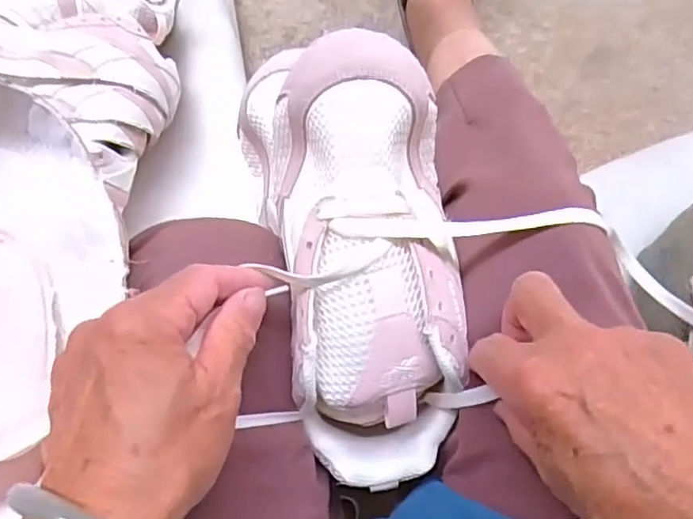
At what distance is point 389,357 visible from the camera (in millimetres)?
296

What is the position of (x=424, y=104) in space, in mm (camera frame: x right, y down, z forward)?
(38, -76, 303)

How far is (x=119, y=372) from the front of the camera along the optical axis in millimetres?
222

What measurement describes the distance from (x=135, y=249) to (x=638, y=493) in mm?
262

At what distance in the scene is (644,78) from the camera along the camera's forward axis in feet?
2.30

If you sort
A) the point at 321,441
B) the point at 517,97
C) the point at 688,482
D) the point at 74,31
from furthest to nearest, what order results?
the point at 74,31 → the point at 517,97 → the point at 321,441 → the point at 688,482

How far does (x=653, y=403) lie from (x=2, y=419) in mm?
283

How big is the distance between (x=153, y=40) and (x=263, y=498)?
514 millimetres

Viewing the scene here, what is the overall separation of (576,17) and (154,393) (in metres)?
0.69

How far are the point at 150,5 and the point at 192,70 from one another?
3.08 inches

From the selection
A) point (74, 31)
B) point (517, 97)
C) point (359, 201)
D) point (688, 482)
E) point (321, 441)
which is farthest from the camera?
point (74, 31)

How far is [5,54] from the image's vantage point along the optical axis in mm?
563

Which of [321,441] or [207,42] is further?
[207,42]

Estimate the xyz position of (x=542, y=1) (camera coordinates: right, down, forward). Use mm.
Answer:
(231, -303, 725)

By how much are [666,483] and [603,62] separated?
62.2 centimetres

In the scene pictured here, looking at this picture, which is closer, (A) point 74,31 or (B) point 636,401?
(B) point 636,401

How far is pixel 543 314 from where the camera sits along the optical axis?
0.833 feet

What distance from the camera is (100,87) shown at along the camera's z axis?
579mm

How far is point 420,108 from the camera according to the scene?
0.990ft

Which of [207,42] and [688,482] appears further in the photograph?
[207,42]

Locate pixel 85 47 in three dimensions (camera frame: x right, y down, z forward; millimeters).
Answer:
(-241, -196, 584)

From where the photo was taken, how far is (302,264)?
294 mm

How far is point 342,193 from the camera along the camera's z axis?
0.954 feet
